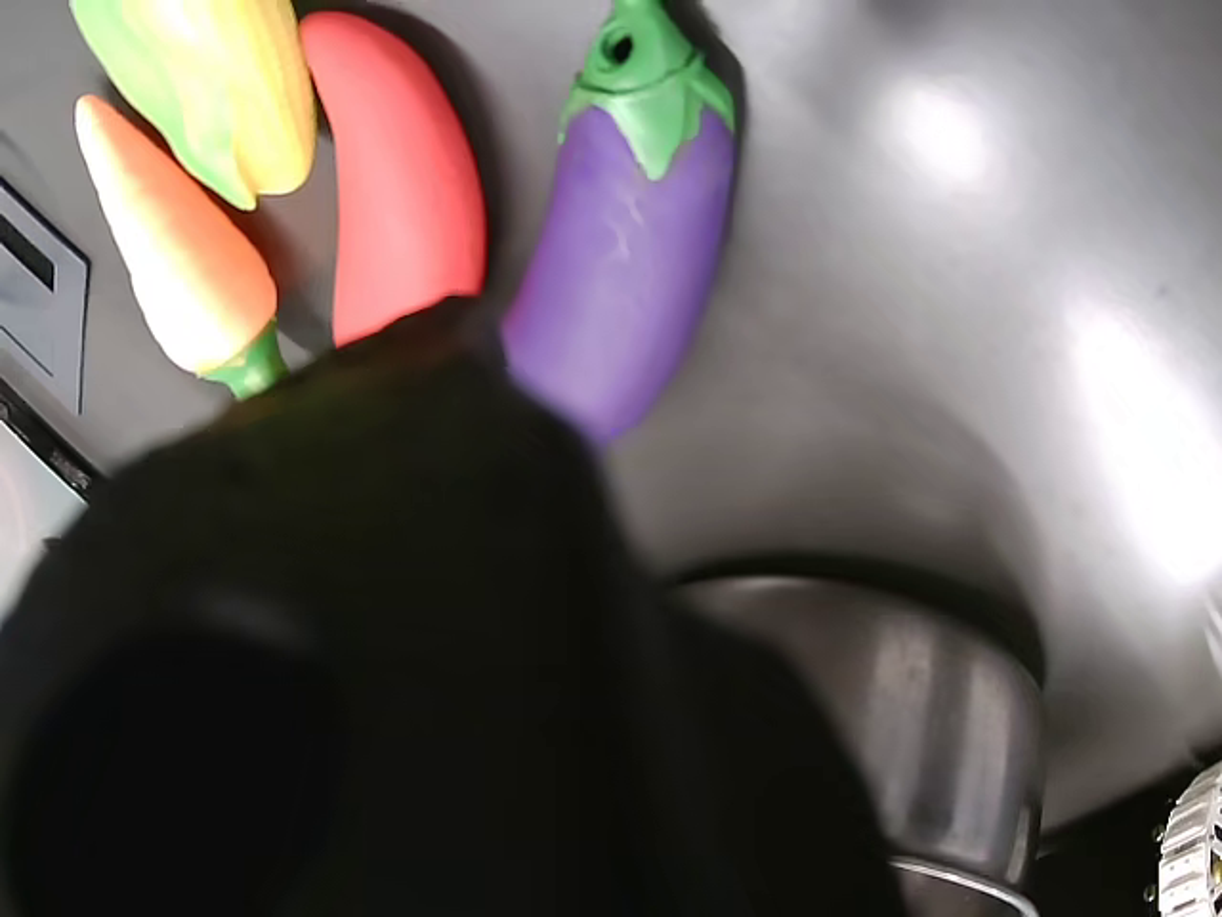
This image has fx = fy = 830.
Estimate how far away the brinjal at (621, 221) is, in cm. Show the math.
True size ≈ 3.9 cm
Opposite edges: (550, 201), (721, 249)
Size in pixels = sqrt((721 - 550)^2 + (249 - 201)^2) = 178 px
Depth = focal length * true size / size in pixels = 830 * 3.9 / 178 = 18.2 cm
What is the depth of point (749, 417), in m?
0.236
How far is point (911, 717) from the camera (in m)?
0.219
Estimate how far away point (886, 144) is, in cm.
16.2
